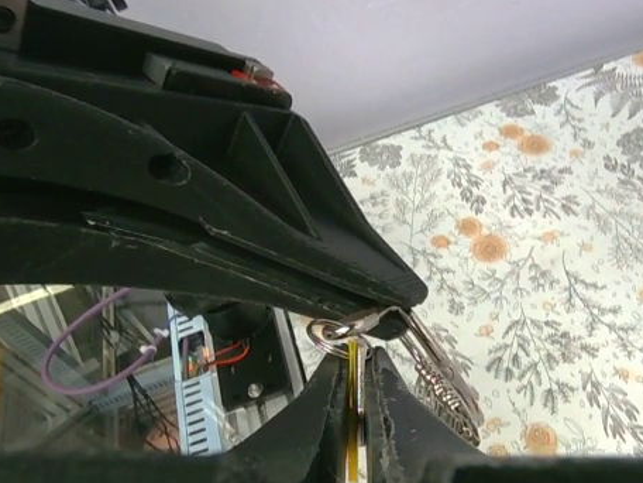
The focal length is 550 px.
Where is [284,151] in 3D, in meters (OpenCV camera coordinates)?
(-0.012, -0.030, 0.190)

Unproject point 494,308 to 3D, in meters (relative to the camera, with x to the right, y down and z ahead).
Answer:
(0.176, 0.068, 0.547)

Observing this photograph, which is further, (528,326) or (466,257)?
(466,257)

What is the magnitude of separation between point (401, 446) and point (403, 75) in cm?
77.5

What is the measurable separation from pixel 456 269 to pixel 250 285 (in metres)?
0.47

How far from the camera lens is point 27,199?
0.14 meters

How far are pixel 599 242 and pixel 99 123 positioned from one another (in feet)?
1.84

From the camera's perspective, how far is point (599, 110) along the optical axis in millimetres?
709

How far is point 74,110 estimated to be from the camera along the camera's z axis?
12.6cm

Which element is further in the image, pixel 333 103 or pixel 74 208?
pixel 333 103

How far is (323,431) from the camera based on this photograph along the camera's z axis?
0.281 feet

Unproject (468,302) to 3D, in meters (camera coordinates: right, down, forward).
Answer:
(0.152, 0.064, 0.559)

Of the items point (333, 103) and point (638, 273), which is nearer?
point (638, 273)

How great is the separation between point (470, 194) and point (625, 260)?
192 mm

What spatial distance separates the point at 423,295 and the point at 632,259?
0.48m

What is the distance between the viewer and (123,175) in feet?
0.45

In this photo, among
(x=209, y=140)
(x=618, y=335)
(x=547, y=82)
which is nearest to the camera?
(x=209, y=140)

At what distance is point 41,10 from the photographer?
139mm

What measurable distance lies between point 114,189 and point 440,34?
28.22 inches

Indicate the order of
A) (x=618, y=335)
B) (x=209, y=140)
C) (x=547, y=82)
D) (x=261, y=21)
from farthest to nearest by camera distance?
(x=547, y=82)
(x=261, y=21)
(x=618, y=335)
(x=209, y=140)

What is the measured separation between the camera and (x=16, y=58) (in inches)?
5.12

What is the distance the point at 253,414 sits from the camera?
53.3 cm

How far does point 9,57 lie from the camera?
12.9cm
